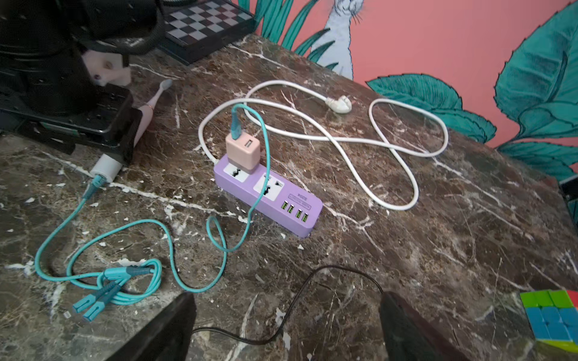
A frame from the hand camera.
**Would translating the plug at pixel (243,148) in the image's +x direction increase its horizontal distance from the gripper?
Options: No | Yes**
No

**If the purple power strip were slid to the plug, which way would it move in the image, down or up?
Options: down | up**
up

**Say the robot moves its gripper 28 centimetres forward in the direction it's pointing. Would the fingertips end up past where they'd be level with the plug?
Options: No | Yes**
Yes

